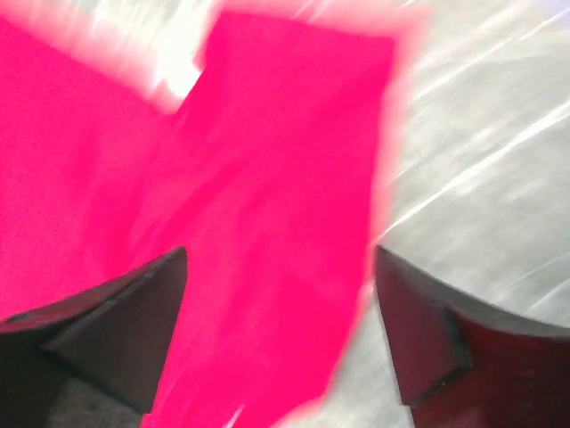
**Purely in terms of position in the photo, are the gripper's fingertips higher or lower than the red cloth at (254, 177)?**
Lower

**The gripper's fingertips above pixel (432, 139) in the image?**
No

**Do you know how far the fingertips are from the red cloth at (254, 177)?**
About 6.3 inches

